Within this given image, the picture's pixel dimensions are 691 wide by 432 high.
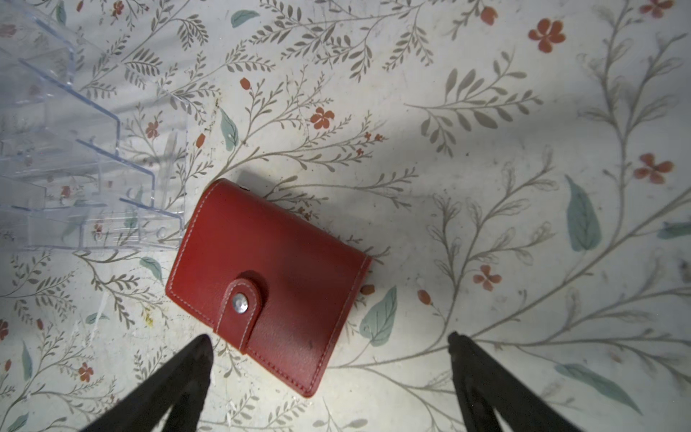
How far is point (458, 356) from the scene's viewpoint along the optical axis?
0.318 ft

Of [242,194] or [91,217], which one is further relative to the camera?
[91,217]

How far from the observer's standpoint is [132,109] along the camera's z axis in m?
0.195

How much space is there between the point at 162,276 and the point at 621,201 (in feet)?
0.898

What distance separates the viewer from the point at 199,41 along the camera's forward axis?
0.184 m

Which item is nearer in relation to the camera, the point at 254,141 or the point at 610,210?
the point at 610,210

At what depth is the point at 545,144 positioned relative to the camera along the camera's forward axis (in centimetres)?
12.5

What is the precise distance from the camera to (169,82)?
188 mm

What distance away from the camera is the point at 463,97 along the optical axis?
13.6cm

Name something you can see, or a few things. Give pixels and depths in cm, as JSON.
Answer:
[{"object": "card holder", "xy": [267, 285], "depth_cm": 12.4}]

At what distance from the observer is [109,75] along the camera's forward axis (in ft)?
0.667

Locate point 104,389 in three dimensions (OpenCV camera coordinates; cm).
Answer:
(-17.2, 12.3, 18.0)

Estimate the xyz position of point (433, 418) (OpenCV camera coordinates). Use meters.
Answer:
(0.052, 0.101, 0.127)

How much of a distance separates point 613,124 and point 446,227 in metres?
0.091

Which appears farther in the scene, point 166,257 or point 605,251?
point 166,257

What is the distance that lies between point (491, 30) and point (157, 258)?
0.257m

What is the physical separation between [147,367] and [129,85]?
204 millimetres

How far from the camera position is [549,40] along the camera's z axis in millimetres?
128
